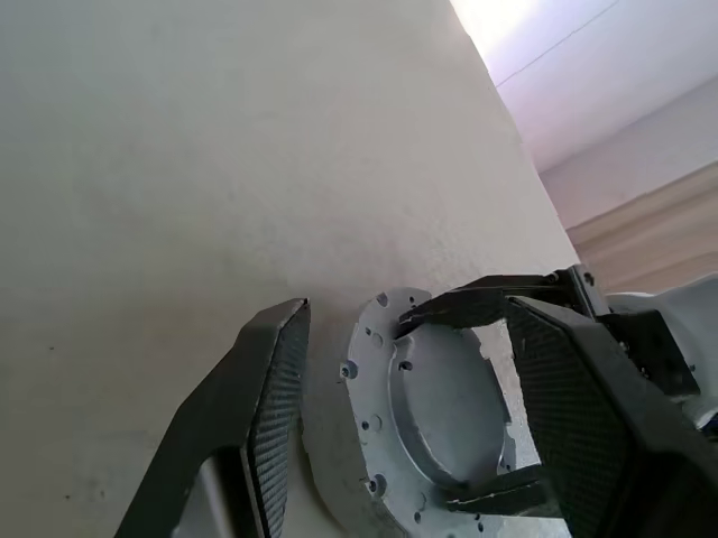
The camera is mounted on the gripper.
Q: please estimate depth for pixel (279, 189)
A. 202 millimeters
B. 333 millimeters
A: A.
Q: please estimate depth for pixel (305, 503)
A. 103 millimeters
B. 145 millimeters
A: B.
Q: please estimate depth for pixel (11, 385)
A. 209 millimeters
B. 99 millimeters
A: B.
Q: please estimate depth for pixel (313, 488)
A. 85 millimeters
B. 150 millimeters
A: B.
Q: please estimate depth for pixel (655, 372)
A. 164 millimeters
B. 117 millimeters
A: A.
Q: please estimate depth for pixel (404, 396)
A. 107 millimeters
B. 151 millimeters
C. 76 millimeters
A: B.
